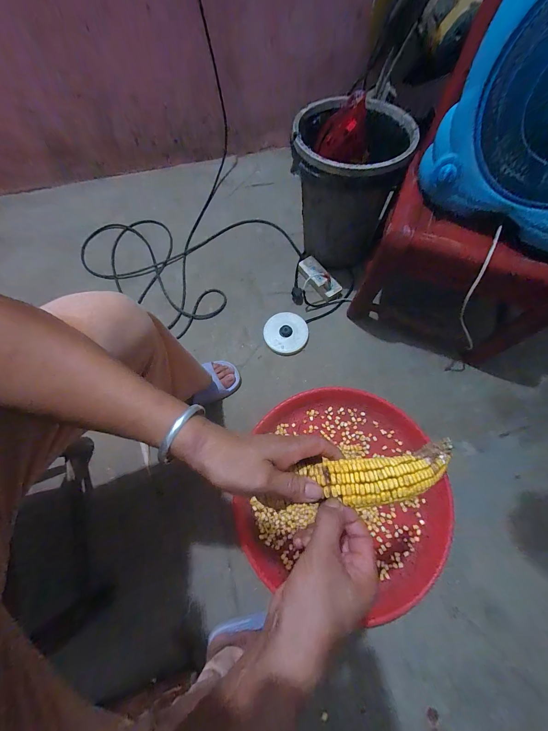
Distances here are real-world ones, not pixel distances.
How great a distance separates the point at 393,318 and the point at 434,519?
1.652ft

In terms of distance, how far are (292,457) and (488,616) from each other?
709mm

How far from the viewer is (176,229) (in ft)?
3.135

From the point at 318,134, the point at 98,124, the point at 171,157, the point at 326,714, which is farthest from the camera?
the point at 171,157

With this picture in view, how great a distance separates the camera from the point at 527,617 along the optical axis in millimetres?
584

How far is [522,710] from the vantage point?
20.57 inches

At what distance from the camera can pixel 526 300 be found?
22.05 inches

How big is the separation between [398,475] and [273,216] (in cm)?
98.7

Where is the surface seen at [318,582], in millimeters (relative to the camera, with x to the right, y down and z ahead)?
(35, 167, 212)

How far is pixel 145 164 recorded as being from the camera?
1.036 m

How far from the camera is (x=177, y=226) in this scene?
0.950 m

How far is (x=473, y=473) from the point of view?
0.671m

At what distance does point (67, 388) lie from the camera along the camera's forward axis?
23.1 centimetres

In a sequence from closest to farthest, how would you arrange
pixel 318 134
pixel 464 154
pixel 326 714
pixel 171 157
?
pixel 464 154
pixel 326 714
pixel 318 134
pixel 171 157

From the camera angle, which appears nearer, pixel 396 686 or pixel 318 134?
pixel 396 686

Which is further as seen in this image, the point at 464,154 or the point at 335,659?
the point at 335,659

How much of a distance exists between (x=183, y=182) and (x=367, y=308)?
2.658 ft

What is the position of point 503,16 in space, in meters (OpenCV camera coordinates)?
(0.315, -0.479, 0.378)

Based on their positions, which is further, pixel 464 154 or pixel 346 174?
pixel 346 174

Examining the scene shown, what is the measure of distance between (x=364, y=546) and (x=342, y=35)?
156.5cm

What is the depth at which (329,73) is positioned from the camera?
111.6cm

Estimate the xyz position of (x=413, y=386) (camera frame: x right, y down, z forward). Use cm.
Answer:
(38.1, 5.6, 75.3)

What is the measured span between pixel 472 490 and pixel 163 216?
1.214 m
